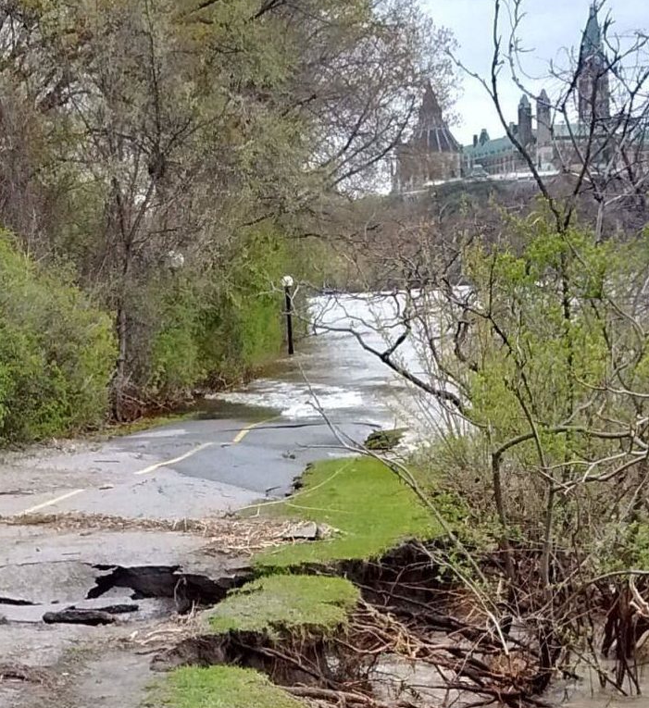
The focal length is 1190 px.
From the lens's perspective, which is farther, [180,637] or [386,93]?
[386,93]

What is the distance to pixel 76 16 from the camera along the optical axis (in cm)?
2374

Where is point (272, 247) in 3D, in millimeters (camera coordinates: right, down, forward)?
(-1295, -2638, 29743)

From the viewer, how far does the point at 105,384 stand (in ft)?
68.3

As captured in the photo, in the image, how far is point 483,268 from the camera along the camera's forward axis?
10.2 meters

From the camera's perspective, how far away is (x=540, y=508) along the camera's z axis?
30.2 ft

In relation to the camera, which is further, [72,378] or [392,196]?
[392,196]

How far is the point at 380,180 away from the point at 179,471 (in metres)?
17.4

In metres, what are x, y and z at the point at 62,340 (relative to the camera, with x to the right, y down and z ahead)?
(-4.28, -0.23, 19.31)

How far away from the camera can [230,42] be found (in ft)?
88.3

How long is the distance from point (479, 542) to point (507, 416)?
110 cm

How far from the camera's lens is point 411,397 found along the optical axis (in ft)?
43.4

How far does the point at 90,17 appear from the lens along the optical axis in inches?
928

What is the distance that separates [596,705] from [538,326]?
280cm

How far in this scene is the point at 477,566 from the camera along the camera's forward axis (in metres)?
8.83

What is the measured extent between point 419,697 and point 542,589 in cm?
132

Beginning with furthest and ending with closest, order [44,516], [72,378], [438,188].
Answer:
[438,188] > [72,378] > [44,516]

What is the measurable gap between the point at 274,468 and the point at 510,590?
7.54 meters

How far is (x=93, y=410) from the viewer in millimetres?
20416

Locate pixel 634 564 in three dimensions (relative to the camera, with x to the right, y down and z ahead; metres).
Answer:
(2.08, 1.41, 8.01)

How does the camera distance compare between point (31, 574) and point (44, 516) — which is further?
point (44, 516)

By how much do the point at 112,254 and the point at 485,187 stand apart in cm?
1235

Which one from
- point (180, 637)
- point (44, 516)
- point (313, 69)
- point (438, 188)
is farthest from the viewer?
point (313, 69)
